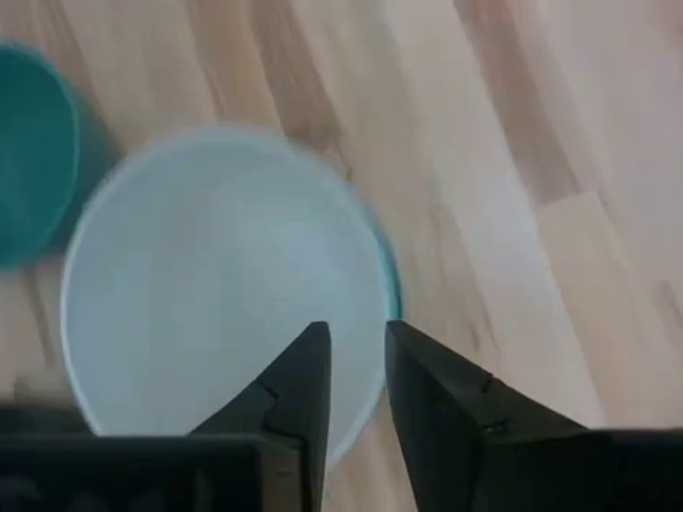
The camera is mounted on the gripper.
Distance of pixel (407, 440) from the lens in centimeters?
The camera is 9.8 cm from pixel (407, 440).
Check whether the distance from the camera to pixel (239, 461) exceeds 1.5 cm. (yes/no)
Yes.
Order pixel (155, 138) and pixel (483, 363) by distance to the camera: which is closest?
Pixel (483, 363) is closest.
